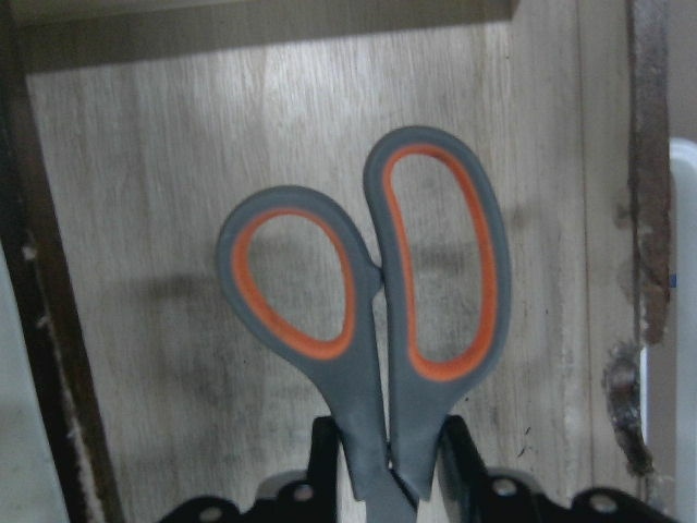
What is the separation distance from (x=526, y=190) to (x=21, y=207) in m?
0.17

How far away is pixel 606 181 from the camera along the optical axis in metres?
0.16

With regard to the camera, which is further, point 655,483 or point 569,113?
point 569,113

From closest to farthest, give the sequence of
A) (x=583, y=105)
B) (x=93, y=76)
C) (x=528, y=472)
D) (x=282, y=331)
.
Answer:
(x=282, y=331), (x=583, y=105), (x=93, y=76), (x=528, y=472)

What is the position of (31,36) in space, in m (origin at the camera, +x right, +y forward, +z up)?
(-0.127, 0.196, 0.087)

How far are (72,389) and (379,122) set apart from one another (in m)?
0.14

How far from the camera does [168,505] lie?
22.9 cm

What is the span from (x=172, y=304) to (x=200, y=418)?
5.3cm

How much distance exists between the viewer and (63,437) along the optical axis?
13.6cm

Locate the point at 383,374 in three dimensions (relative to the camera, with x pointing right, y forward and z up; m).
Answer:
(0.012, 0.202, -0.046)

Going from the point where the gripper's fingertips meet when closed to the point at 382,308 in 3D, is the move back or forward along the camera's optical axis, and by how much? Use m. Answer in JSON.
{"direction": "forward", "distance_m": 0.032}

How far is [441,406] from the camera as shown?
14.0 cm

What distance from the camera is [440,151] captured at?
0.462 ft

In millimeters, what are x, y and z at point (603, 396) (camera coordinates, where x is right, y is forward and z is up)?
(84, 170, -47)

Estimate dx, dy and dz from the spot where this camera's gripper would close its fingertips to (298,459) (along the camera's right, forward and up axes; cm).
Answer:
(-3.6, 6.6, -3.0)

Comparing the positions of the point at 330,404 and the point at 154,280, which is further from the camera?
the point at 154,280

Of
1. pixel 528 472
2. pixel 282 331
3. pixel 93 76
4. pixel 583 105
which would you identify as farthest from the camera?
pixel 528 472

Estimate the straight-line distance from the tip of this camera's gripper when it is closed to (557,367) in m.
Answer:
0.08

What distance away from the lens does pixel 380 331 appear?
0.20 meters

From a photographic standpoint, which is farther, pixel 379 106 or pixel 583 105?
pixel 379 106

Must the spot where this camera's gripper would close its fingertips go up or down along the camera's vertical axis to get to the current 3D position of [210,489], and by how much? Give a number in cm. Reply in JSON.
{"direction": "down", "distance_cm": 4.5}

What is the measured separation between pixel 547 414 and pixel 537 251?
0.224ft

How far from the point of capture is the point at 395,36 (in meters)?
0.20

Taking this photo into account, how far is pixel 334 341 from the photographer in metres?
0.14

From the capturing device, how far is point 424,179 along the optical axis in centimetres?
20.4

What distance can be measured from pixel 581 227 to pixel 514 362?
0.07m

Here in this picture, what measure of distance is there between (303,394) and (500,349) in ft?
0.34
